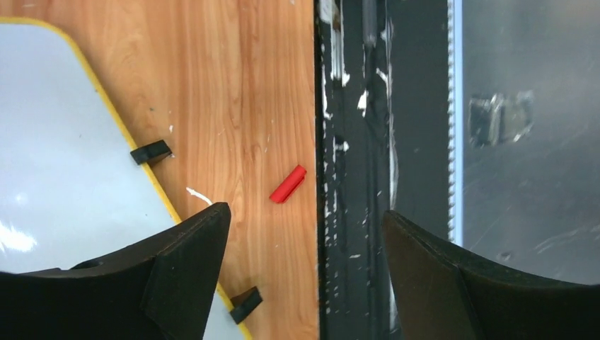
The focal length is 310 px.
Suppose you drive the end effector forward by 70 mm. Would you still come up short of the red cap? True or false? true
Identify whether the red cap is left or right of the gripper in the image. left
